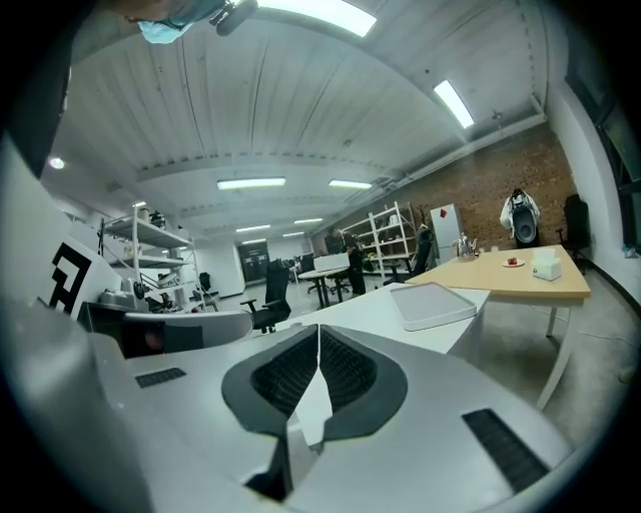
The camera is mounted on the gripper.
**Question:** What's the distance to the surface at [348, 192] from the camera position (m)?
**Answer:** Depth: 4.615 metres.

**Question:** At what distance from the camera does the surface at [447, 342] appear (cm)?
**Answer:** The depth is 28.9 centimetres.

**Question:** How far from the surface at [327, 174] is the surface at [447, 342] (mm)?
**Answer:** Close to 3594 millimetres.

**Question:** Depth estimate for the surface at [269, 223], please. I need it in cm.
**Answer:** Looks like 530.6 centimetres.

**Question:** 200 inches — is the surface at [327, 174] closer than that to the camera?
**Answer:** Yes

